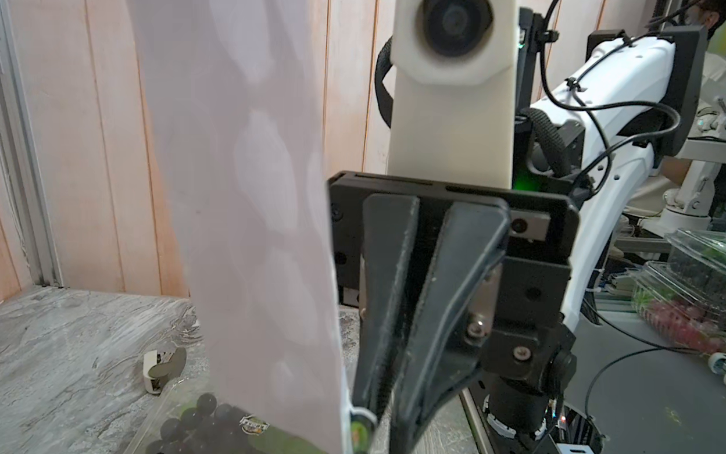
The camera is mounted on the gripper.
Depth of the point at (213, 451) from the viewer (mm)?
308 mm
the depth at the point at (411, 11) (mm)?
113 mm
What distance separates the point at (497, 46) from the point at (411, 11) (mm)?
25 mm
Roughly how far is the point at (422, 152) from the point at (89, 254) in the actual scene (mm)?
773 mm
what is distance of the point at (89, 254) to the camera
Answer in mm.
711 mm
